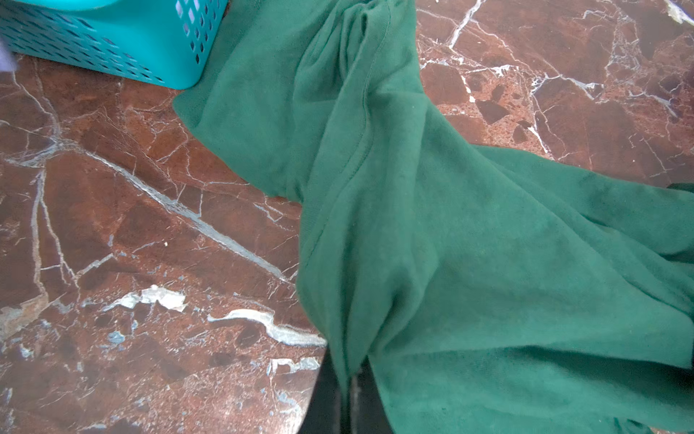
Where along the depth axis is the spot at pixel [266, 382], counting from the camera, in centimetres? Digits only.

17.1

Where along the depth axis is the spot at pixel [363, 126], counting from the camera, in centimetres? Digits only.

16.8

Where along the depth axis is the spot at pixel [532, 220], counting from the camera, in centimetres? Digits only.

17.3

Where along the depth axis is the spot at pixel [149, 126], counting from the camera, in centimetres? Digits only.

20.1

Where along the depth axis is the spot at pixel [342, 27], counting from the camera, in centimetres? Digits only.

20.2

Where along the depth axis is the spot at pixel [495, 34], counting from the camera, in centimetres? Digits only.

24.7

